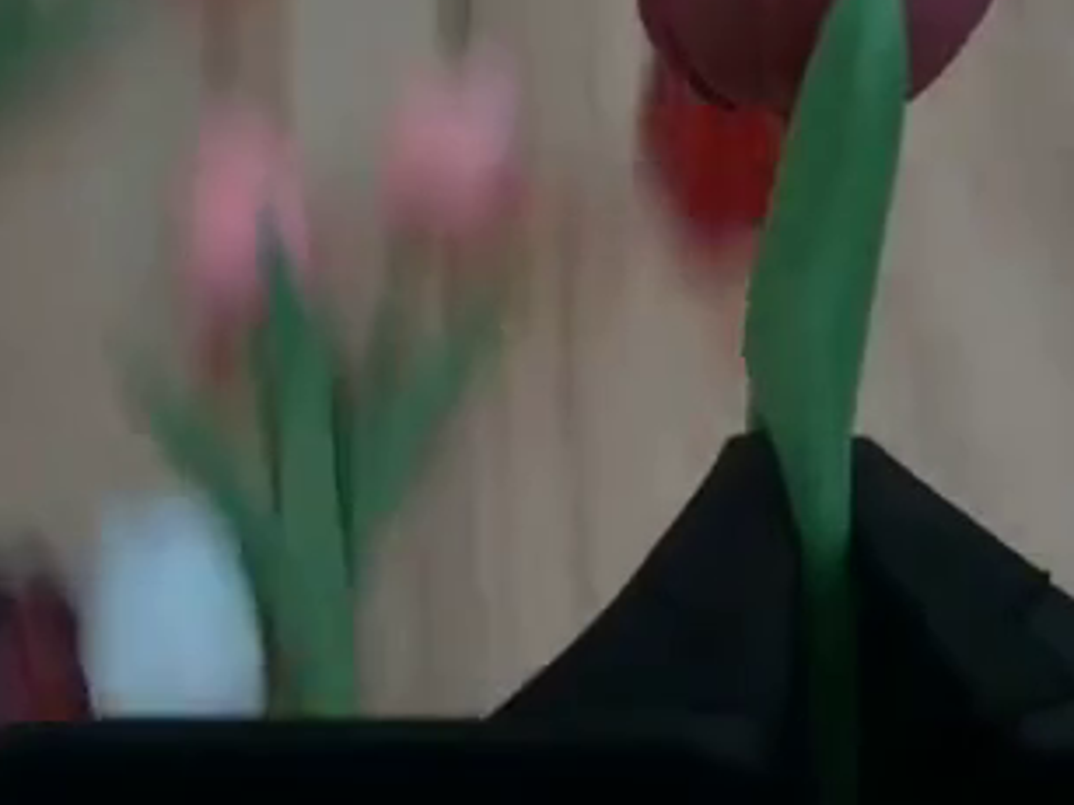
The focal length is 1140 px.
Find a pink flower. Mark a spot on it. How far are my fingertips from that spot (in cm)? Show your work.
Where the fingertips would meet: at (809, 485), depth ≈ 10.9 cm
Pink flower: at (453, 152), depth ≈ 31.5 cm
Forward = object depth − fingertip depth = 31.5 − 10.9 = 20.6 cm
Right of the fingertips ≈ -7.9 cm
Down from the fingertips ≈ -5.7 cm
Straight-line distance = √(forward² + right² + down²) = √(20.6² + (-7.9)² + (-5.7)²) = 22.8 cm
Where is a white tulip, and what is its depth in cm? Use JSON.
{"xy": [173, 624], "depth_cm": 22.9}
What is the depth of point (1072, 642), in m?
0.067
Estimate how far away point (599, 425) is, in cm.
29.1
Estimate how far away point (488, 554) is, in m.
0.269
